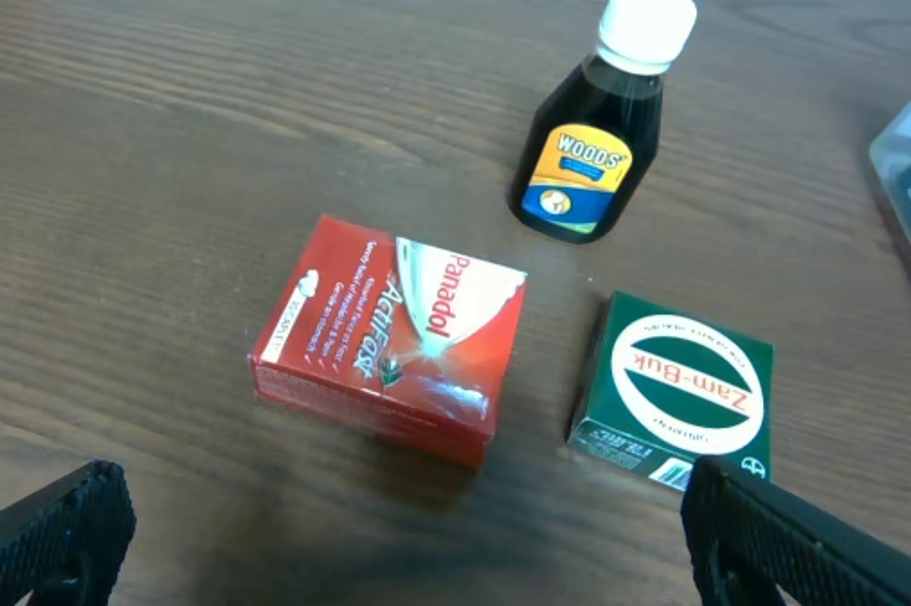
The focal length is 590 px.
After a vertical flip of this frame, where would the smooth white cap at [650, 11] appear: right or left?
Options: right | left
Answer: right
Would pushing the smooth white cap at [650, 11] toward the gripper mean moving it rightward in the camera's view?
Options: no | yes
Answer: no
